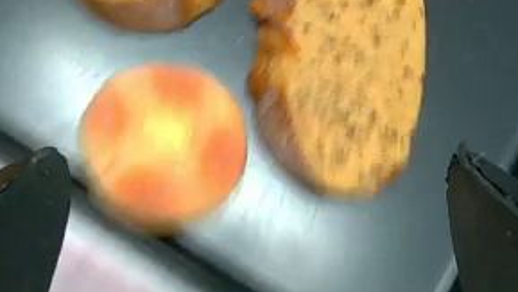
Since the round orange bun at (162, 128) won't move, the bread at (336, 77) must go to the left in the image to meet it.
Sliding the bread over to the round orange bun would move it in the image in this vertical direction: down.
